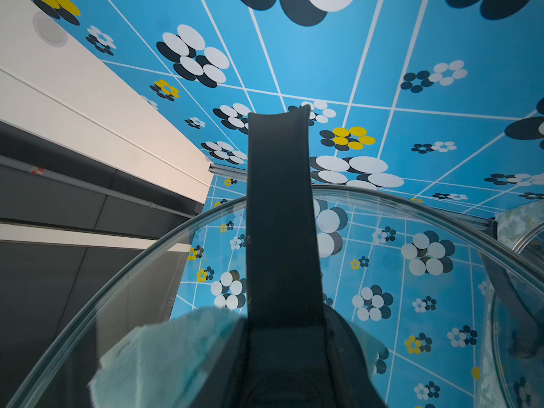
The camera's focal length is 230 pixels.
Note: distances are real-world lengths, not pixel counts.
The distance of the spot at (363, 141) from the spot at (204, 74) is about 34.0 centimetres.
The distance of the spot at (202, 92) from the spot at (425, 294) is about 79.8 centimetres.
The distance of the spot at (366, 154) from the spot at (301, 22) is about 32.3 centimetres.
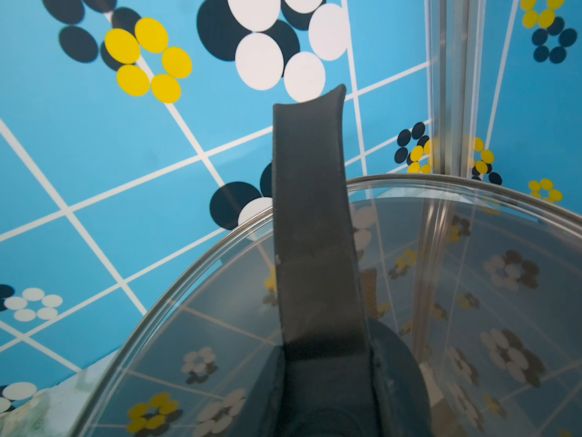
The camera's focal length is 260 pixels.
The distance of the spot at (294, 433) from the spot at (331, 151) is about 9.1 centimetres.
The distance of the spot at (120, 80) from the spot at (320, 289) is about 22.8 centimetres.
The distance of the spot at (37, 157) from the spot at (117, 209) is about 6.4 centimetres.
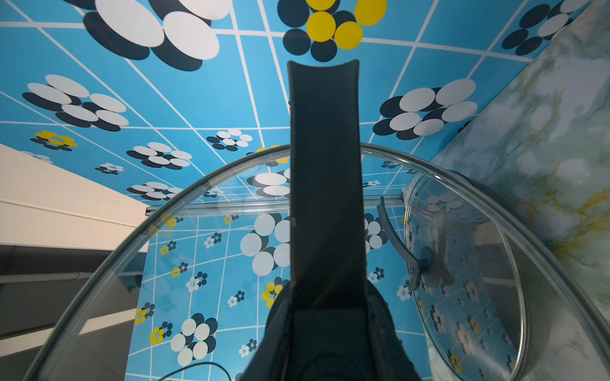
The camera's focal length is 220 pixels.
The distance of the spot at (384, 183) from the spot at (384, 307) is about 63.5 centimetres.
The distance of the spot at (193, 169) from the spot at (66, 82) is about 30.0 centimetres.
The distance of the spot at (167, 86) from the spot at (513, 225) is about 43.4 centimetres.
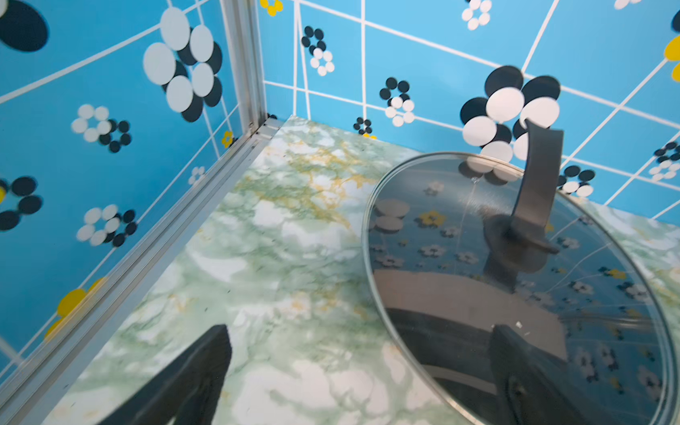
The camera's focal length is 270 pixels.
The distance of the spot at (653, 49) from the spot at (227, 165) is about 65.2 centimetres.
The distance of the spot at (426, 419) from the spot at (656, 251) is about 49.4 centimetres.
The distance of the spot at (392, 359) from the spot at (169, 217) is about 36.0 centimetres.
